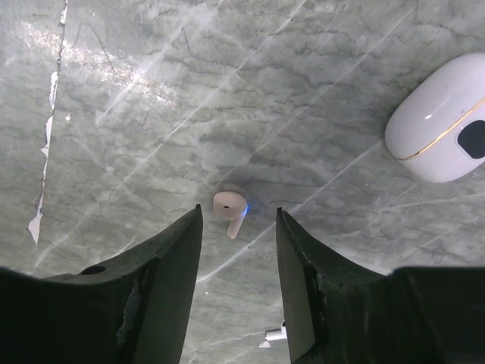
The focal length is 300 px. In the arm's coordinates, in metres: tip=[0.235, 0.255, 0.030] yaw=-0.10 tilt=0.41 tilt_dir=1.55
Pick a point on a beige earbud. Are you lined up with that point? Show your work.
Beige earbud: pixel (229, 204)
Going straight down, the gripper lands at: (239, 203)
Gap right in the picture: about -0.005 m
Gap up in the picture: about 0.000 m
Picture right, in the arm's axes = (cos(yaw), sin(yaw)) = (cos(-0.10), sin(-0.10)) = (0.995, -0.100)
Picture up, in the arm's axes = (-sin(yaw), cos(yaw)) = (0.100, 0.995)
Move = gap right * picture right + gap up * picture up = -0.005 * (0.995, -0.100) + 0.000 * (0.100, 0.995) = (-0.005, 0.001) m
Goal = tip + move = (0.235, 0.255) + (-0.005, 0.001) = (0.230, 0.256) m
Length of the move = sqrt((-0.005)^2 + 0.001^2) = 0.005 m
Lined up (within 0.02 m)? 0.005 < 0.02, so yes
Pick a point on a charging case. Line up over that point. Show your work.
Charging case: pixel (435, 132)
Going straight down, the gripper lands at: (239, 203)
Gap right in the picture: about 0.083 m
Gap up in the picture: about 0.046 m
Picture right, in the arm's axes = (cos(yaw), sin(yaw)) = (cos(-0.10), sin(-0.10)) = (0.995, -0.100)
Picture up, in the arm's axes = (-sin(yaw), cos(yaw)) = (0.100, 0.995)
Move = gap right * picture right + gap up * picture up = 0.083 * (0.995, -0.100) + 0.046 * (0.100, 0.995) = (0.087, 0.037) m
Goal = tip + move = (0.235, 0.255) + (0.087, 0.037) = (0.322, 0.292) m
Length of the move = sqrt(0.087^2 + 0.037^2) = 0.095 m
Already lined up (within 0.02 m)? 0.095 >= 0.02, so no
